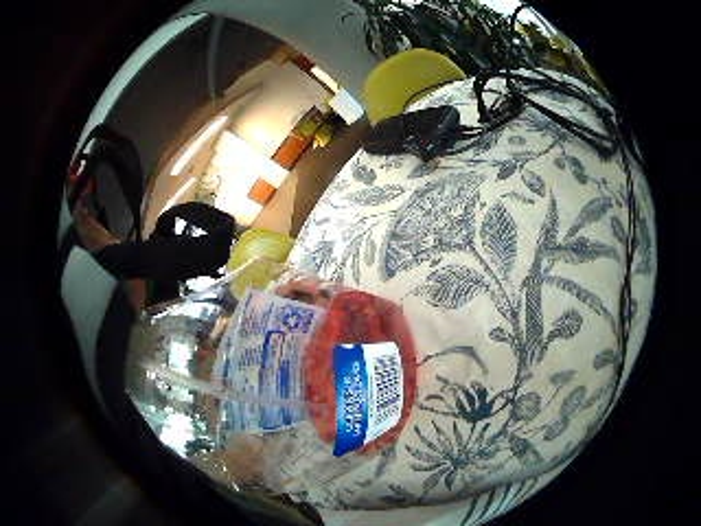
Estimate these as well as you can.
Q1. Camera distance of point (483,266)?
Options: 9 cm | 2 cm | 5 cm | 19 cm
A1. 9 cm

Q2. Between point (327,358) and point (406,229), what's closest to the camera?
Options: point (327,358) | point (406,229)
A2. point (327,358)

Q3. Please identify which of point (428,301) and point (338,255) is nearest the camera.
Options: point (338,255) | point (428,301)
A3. point (428,301)

